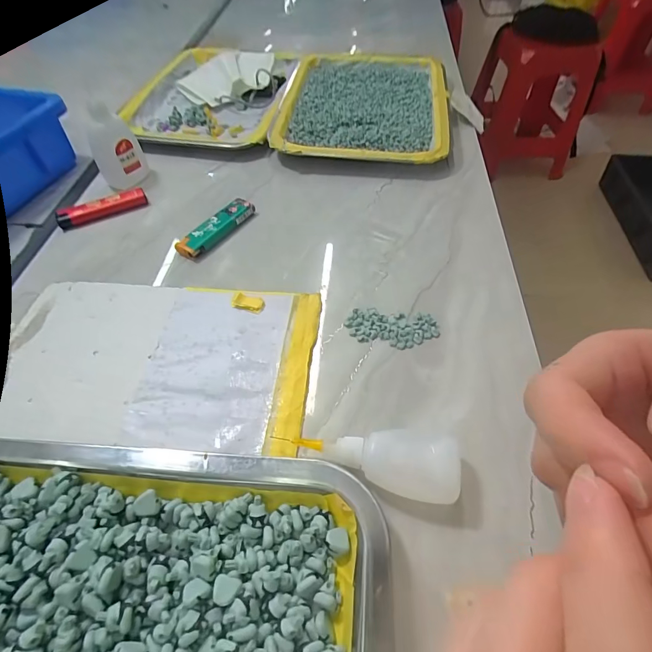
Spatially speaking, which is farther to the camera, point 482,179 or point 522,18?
point 522,18

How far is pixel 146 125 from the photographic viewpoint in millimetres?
486

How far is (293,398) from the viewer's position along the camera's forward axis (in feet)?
0.83

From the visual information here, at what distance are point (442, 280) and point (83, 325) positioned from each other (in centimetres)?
27.4

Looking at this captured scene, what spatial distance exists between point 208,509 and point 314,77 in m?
0.54

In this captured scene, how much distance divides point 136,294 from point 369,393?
197mm

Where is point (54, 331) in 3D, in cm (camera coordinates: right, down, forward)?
(-19.8, 0.4, 29.2)

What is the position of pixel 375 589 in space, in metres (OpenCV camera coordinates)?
(0.023, 0.122, 0.186)

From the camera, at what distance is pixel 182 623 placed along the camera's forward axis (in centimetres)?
17.0

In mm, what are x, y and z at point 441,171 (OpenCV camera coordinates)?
(118, -156, 407)

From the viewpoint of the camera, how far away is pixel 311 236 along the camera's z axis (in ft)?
1.16

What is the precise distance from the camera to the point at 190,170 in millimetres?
432

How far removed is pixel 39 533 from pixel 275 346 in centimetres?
15.8

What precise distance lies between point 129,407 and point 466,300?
0.812ft

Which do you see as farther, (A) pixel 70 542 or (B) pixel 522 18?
(B) pixel 522 18

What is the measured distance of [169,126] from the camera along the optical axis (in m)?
0.48

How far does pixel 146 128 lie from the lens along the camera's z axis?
0.48 m

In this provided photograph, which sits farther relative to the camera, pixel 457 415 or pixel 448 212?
pixel 448 212

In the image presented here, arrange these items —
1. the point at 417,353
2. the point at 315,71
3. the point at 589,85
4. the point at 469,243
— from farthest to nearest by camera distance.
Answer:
1. the point at 589,85
2. the point at 315,71
3. the point at 469,243
4. the point at 417,353

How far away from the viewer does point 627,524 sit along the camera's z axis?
0.264 feet

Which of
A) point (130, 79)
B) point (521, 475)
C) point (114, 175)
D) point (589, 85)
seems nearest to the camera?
point (521, 475)

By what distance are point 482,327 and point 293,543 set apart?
190mm

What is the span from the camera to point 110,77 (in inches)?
23.81
